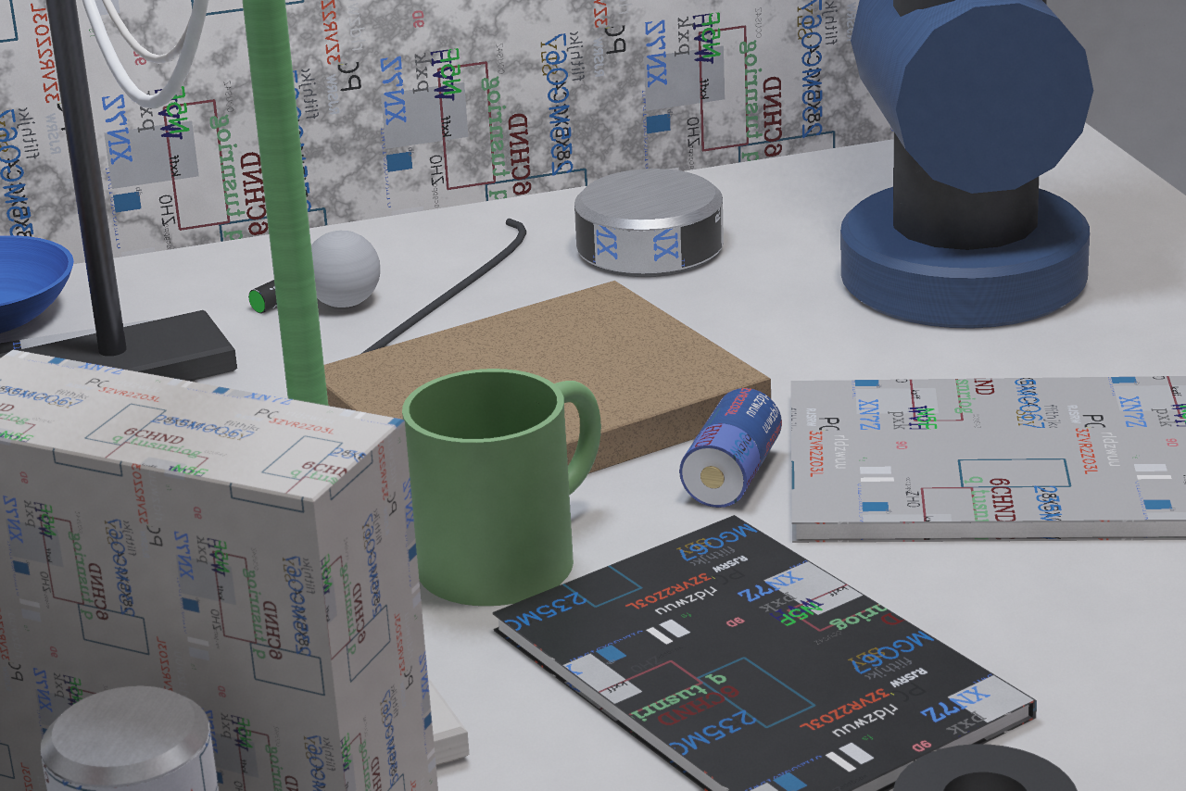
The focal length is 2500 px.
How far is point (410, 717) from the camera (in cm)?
86.8
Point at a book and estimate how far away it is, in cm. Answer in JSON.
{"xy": [759, 666], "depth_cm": 103.0}
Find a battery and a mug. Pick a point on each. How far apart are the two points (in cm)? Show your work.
Battery: at (730, 447), depth ≈ 115.7 cm
Mug: at (495, 485), depth ≈ 107.4 cm
Difference in the image plane ≈ 10.7 cm
Depth difference = 115.7 − 107.4 = 8.3 cm
Total distance = √(difference in the image plane² + depth difference²) = √(10.7² + 8.3²) = 13.5 cm
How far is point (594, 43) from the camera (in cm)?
164.0
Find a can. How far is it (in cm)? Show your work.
Position in the image: (649, 222)
Opposite edges: (575, 222), (723, 222)
Size in the image = 723 − 575 = 148 px
True size ≈ 8.3 cm
Depth = focal length × true size / size in the image = 2500 × 8.3 / 148 = 140.2 cm
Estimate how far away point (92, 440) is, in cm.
82.6
